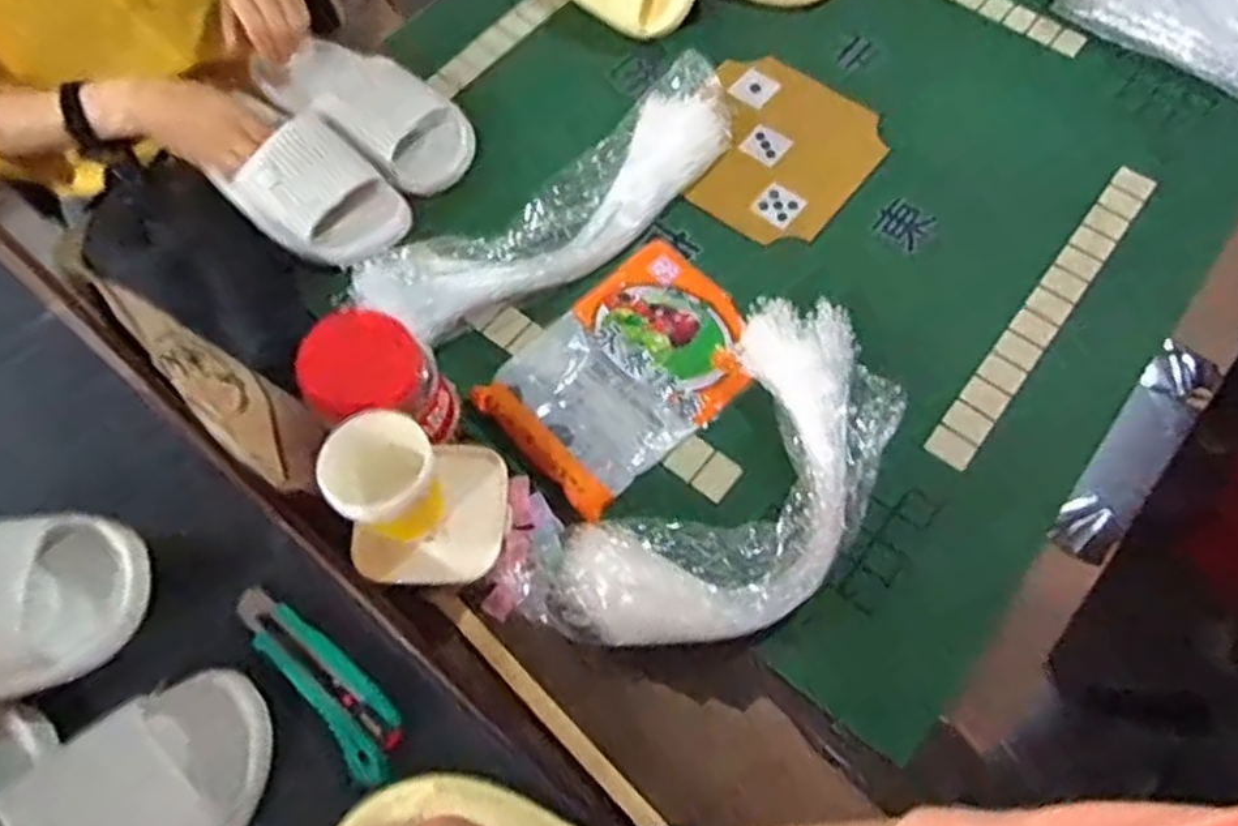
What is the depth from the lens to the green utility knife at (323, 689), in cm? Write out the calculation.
Edge pixels: (249, 589), (390, 779)
True span parallel to the image plane: about 15.5 cm
Apparent span = sqrt((390 - 249)^2 + (779 - 589)^2) = 237 px
Focal length: about 850 px
Depth = focal length * true span / apparent span = 850 * 15.5 / 237 = 55.6 cm
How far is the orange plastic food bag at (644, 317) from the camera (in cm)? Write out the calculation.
Edge pixels: (525, 460), (724, 290)
True span parallel to the image plane: about 23.7 cm
Apparent span = sqrt((724 - 525)^2 + (460 - 290)^2) = 262 px
Depth = focal length * true span / apparent span = 850 * 23.7 / 262 = 76.9 cm
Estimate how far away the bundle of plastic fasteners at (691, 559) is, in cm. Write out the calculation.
Edge pixels: (486, 607), (851, 325)
True span parallel to the image plane: about 37.7 cm
Apparent span = sqrt((851 - 486)^2 + (607 - 325)^2) = 461 px
Depth = focal length * true span / apparent span = 850 * 37.7 / 461 = 69.5 cm
